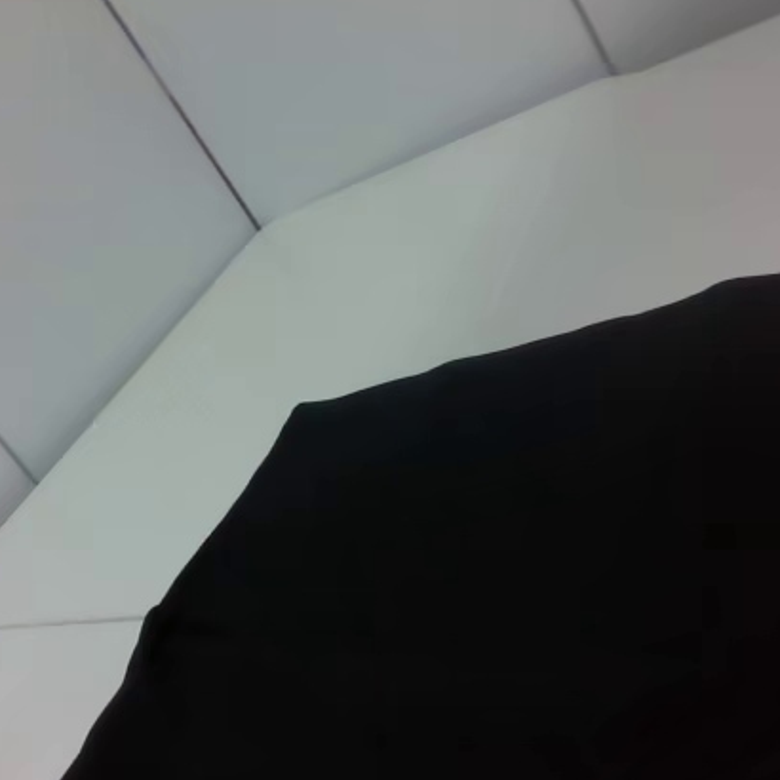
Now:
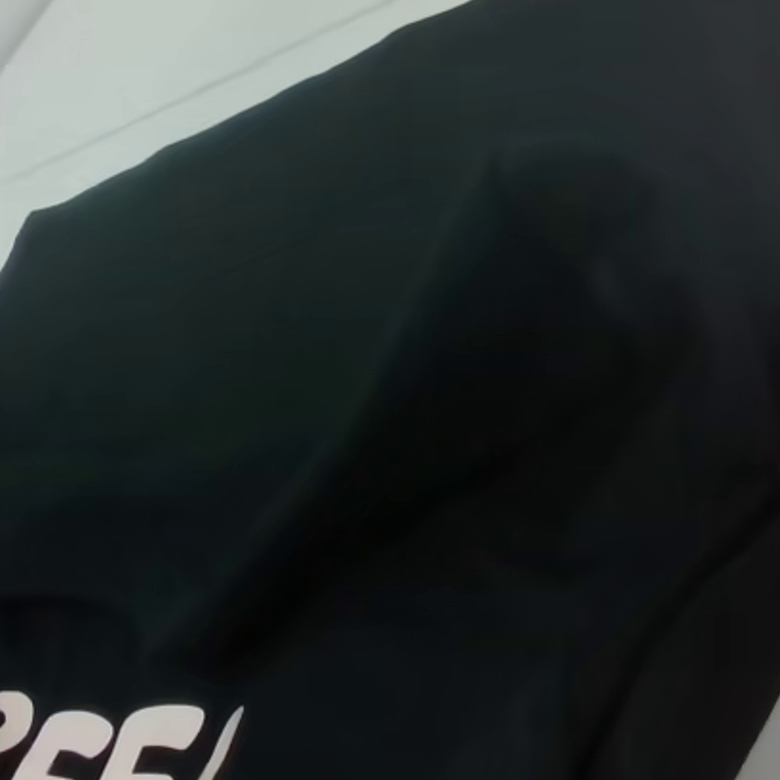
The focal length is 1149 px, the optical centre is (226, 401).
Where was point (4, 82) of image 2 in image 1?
[69, 464]
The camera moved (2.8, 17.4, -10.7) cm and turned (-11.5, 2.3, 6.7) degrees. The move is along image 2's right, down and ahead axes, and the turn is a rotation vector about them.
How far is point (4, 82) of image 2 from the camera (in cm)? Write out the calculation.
Match in image 1: (69, 464)
Lens distortion: small
Corrected for the turn = (69, 464) rotated by (11.5, -2.3, -6.7) degrees = (15, 253)
Disparity in y = 253 − 82 = 171 px
Pixels from centre = 253 − 401 = -148 px
Depth = (focal length × move down − pixels from centre × move ahead) / disparity = (1149 × 17.4 − (-148) × (-10.7)) / 171 = (19992.6 − 1583.6) / 171 = 18409 / 171 = 107.7 cm
